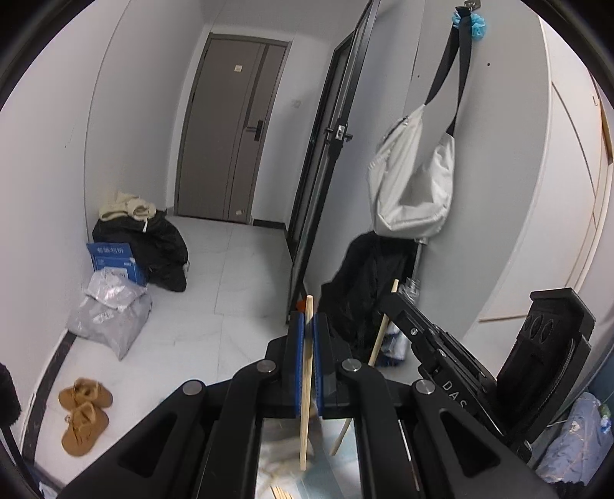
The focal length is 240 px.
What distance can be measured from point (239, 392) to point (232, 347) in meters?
1.055

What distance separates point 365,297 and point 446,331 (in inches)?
7.89

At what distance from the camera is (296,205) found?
2186 mm

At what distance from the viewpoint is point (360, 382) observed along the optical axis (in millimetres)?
66

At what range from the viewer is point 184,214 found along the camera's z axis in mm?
2237

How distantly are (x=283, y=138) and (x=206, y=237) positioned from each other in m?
1.174

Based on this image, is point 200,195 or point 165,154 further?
point 200,195

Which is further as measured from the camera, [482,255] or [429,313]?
[429,313]

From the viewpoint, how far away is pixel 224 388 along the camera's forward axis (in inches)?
2.67

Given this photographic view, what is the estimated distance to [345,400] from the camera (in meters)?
0.064

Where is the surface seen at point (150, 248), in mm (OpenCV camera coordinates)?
(-783, -65, 995)

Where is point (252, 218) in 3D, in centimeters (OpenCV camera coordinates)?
(-57.5, -44.7, 242.2)

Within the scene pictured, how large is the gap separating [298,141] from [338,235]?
4.959 feet

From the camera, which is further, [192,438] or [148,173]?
[148,173]

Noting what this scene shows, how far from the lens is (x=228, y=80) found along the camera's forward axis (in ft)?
5.438

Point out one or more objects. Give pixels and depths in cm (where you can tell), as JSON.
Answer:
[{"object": "black coat", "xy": [365, 284], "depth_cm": 51.1}, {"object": "wooden chopstick", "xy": [306, 388]}, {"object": "blue box", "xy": [115, 261], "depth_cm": 90.0}, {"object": "white bag", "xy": [415, 184], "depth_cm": 47.4}]

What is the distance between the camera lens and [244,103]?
5.956 feet

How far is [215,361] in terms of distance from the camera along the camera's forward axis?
90.3 cm
